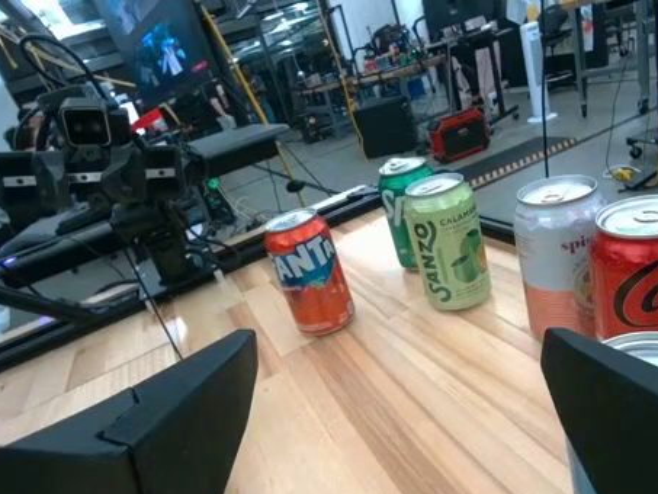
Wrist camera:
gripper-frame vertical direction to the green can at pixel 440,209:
Down
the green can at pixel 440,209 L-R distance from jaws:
Right by 5.8 centimeters
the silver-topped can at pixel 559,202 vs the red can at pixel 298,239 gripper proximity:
The silver-topped can
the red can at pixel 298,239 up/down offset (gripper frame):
Down by 7.8 centimeters
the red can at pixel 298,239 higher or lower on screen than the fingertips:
Higher
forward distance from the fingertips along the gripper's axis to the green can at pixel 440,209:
30.6 centimeters
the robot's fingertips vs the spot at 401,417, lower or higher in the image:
Higher
